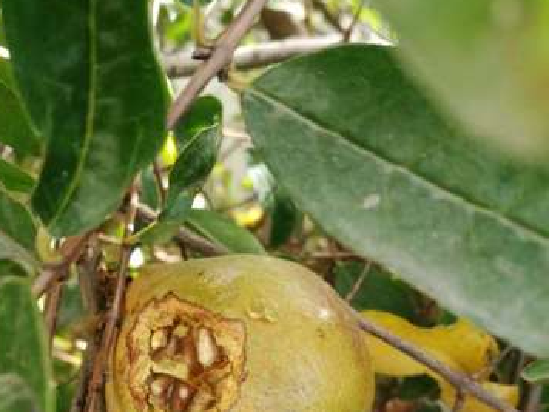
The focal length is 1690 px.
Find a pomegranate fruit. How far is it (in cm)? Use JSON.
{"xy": [252, 400], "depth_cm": 40.0}
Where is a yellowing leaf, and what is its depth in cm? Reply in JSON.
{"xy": [447, 351], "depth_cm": 53.1}
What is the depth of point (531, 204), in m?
0.353
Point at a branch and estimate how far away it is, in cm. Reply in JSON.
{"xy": [239, 25], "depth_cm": 39.7}
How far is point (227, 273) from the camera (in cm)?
40.8
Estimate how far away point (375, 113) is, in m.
0.372
